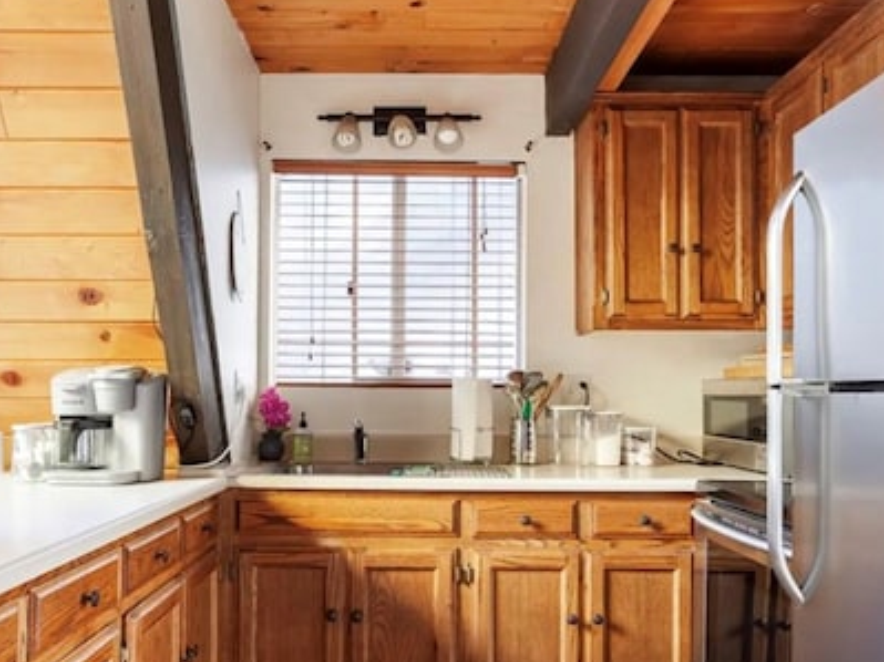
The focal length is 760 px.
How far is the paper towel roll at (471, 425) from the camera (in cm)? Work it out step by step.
Opposite edges: (471, 377), (471, 462)
True size ≈ 31.6 cm
Size in the image = 462 - 377 = 85 px
Distance from the camera = focal length × true size / size in the image = 760 × 31.6 / 85 = 282.5 cm
